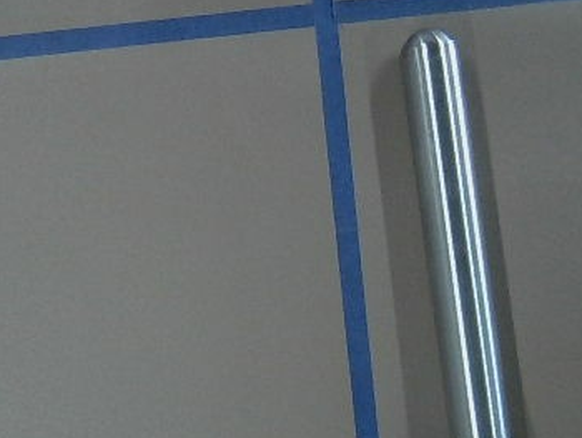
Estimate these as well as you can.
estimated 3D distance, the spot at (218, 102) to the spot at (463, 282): 12.9 cm
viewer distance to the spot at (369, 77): 34.1 cm
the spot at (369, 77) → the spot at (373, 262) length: 8.0 cm
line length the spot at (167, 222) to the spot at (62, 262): 4.9 cm
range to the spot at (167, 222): 33.4 cm
